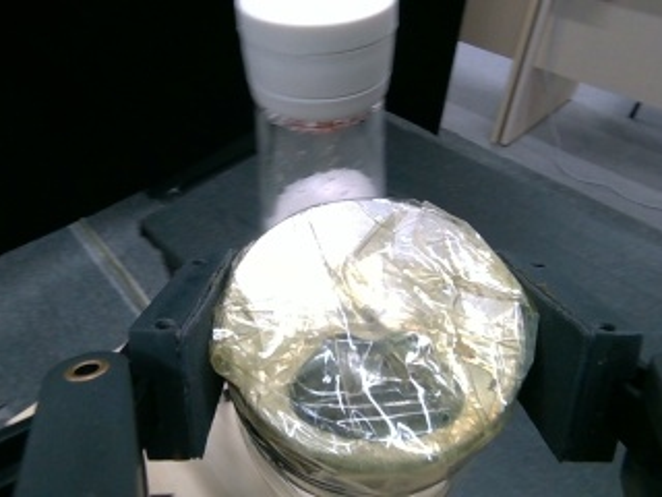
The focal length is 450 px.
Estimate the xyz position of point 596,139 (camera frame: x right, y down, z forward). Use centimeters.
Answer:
(106.8, -43.7, 181.9)

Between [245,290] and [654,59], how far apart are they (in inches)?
64.40

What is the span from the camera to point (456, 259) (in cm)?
8.3

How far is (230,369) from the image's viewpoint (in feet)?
0.248

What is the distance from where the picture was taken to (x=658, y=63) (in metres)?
1.297

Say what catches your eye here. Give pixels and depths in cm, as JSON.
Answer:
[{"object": "foil-topped jar", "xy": [371, 342], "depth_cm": 7.3}]

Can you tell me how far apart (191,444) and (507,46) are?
1.798 m

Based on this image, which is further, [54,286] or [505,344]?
[54,286]

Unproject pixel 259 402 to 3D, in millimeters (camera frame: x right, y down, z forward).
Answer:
(-11, 25, 72)

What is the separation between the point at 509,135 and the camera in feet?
5.847

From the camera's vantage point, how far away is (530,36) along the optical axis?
149.2cm

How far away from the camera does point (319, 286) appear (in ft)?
0.262

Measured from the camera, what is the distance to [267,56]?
15.4 cm

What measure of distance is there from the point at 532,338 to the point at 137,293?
1.369 metres

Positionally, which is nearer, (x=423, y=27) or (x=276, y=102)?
(x=276, y=102)

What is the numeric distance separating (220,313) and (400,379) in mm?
34

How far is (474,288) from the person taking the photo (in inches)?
3.17

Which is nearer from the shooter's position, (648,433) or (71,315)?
(648,433)
